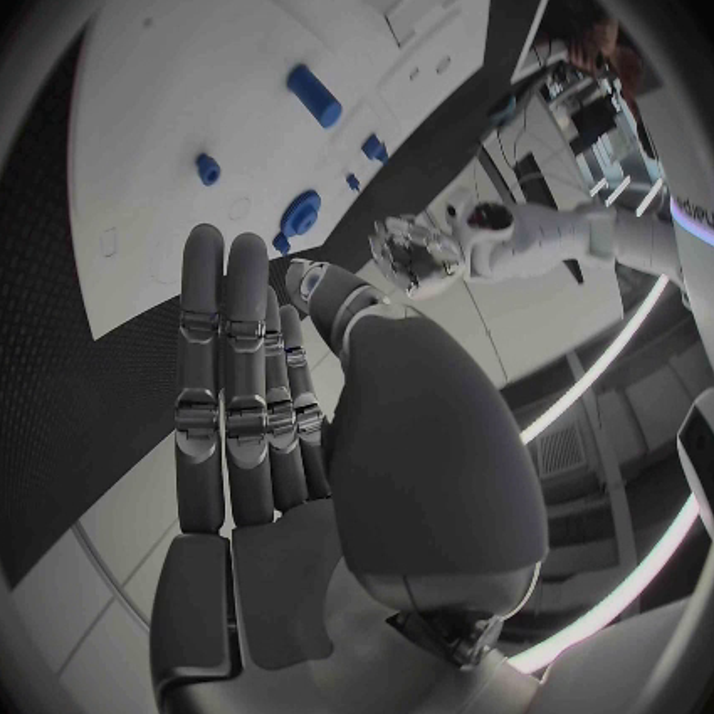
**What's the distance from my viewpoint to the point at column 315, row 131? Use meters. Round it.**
0.16 meters

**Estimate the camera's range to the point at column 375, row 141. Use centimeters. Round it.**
22 centimeters

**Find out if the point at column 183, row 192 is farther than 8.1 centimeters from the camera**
Yes

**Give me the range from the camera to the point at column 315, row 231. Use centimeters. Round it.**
36 centimeters

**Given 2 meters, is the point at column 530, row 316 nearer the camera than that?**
Yes

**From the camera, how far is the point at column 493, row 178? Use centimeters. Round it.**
70 centimeters

